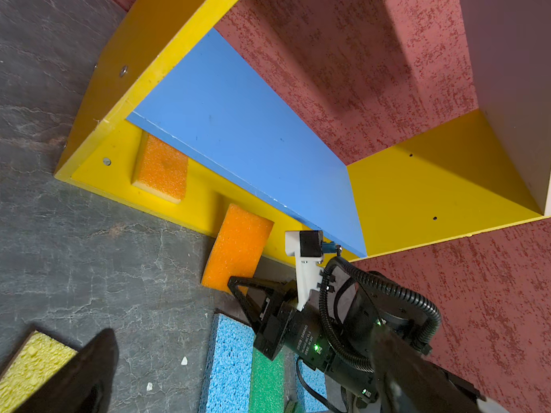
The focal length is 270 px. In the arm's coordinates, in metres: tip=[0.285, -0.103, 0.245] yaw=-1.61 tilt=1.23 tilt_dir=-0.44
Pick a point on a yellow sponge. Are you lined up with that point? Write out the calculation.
Yellow sponge: pixel (42, 356)
Where the gripper would land, going straight down: (34, 365)
Gap right in the picture ≈ 0.004 m
Gap up in the picture ≈ 0.006 m
Picture right, in the arm's axes = (cos(yaw), sin(yaw)) = (cos(-1.61), sin(-1.61)) = (-0.039, -0.999)
Picture up, in the arm's axes = (-sin(yaw), cos(yaw)) = (0.999, -0.039)
Move = gap right * picture right + gap up * picture up = 0.004 * (-0.039, -0.999) + 0.006 * (0.999, -0.039) = (0.006, -0.004) m
Goal = tip + move = (0.285, -0.103) + (0.006, -0.004) = (0.291, -0.107) m
Distance to move = sqrt(0.006^2 + (-0.004)^2) = 0.007 m
Lined up (within 0.02 m)? 0.007 < 0.02, so yes
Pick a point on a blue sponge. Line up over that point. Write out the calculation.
Blue sponge: pixel (224, 404)
Where the gripper would land, going straight down: (34, 365)
Gap right in the picture ≈ 0.217 m
Gap up in the picture ≈ -0.035 m
Picture right, in the arm's axes = (cos(yaw), sin(yaw)) = (cos(-1.61), sin(-1.61)) = (-0.039, -0.999)
Picture up, in the arm's axes = (-sin(yaw), cos(yaw)) = (0.999, -0.039)
Move = gap right * picture right + gap up * picture up = 0.217 * (-0.039, -0.999) + (-0.035) * (0.999, -0.039) = (-0.043, -0.215) m
Goal = tip + move = (0.285, -0.103) + (-0.043, -0.215) = (0.242, -0.318) m
Distance to move = sqrt((-0.043)^2 + (-0.215)^2) = 0.219 m
Lined up before moving (within 0.02 m)? 0.219 >= 0.02, so no
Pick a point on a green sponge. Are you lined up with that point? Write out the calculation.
Green sponge: pixel (266, 381)
Where the gripper would land, going straight down: (34, 365)
Gap right in the picture ≈ 0.298 m
Gap up in the picture ≈ -0.012 m
Picture right, in the arm's axes = (cos(yaw), sin(yaw)) = (cos(-1.61), sin(-1.61)) = (-0.039, -0.999)
Picture up, in the arm's axes = (-sin(yaw), cos(yaw)) = (0.999, -0.039)
Move = gap right * picture right + gap up * picture up = 0.298 * (-0.039, -0.999) + (-0.012) * (0.999, -0.039) = (-0.024, -0.297) m
Goal = tip + move = (0.285, -0.103) + (-0.024, -0.297) = (0.261, -0.400) m
Distance to move = sqrt((-0.024)^2 + (-0.297)^2) = 0.298 m
Lined up (within 0.02 m)? 0.298 >= 0.02, so no
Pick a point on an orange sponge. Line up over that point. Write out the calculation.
Orange sponge: pixel (245, 231)
Where the gripper would land, going straight down: (34, 365)
Gap right in the picture ≈ 0.198 m
Gap up in the picture ≈ 0.161 m
Picture right, in the arm's axes = (cos(yaw), sin(yaw)) = (cos(-1.61), sin(-1.61)) = (-0.039, -0.999)
Picture up, in the arm's axes = (-sin(yaw), cos(yaw)) = (0.999, -0.039)
Move = gap right * picture right + gap up * picture up = 0.198 * (-0.039, -0.999) + 0.161 * (0.999, -0.039) = (0.153, -0.204) m
Goal = tip + move = (0.285, -0.103) + (0.153, -0.204) = (0.438, -0.307) m
Distance to move = sqrt(0.153^2 + (-0.204)^2) = 0.255 m
Lined up before moving (within 0.02 m)? 0.255 >= 0.02, so no
